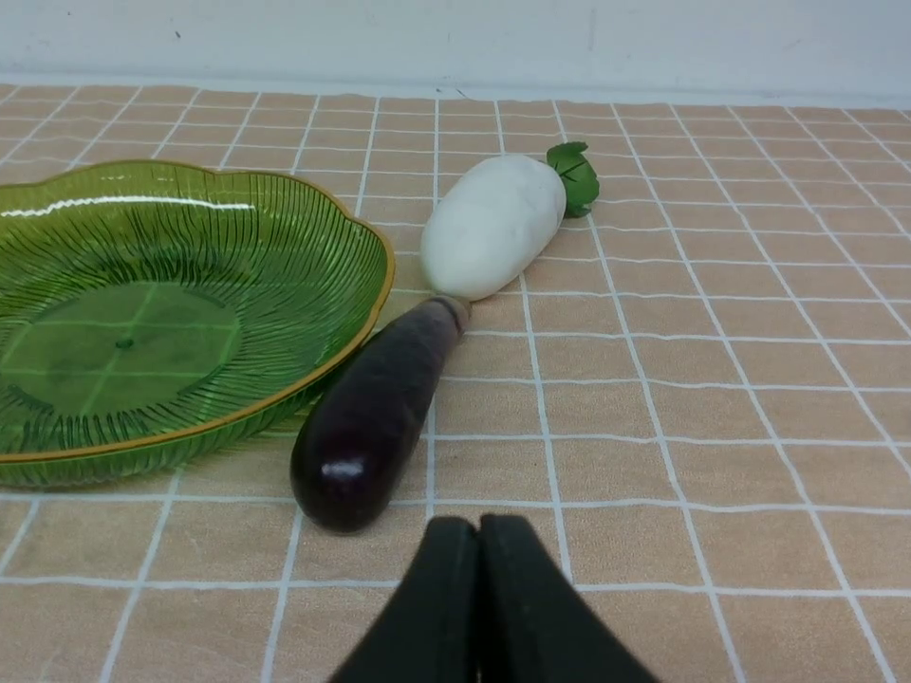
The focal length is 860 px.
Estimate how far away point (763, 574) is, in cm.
29.7
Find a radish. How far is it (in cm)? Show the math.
Location: (493, 226)
Edge pixels: (468, 170), (541, 251)
Size in the image = sqrt((541 - 468)^2 + (251 - 170)^2) = 109 px
True size: about 5.8 cm
Distance from the camera = focal length * true size / size in the image = 860 * 5.8 / 109 = 45.8 cm
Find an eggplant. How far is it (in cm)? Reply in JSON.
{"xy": [380, 409], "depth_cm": 30.4}
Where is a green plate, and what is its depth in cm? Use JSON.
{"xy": [101, 313], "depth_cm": 41.9}
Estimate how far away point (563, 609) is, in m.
0.09
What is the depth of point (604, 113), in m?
0.70
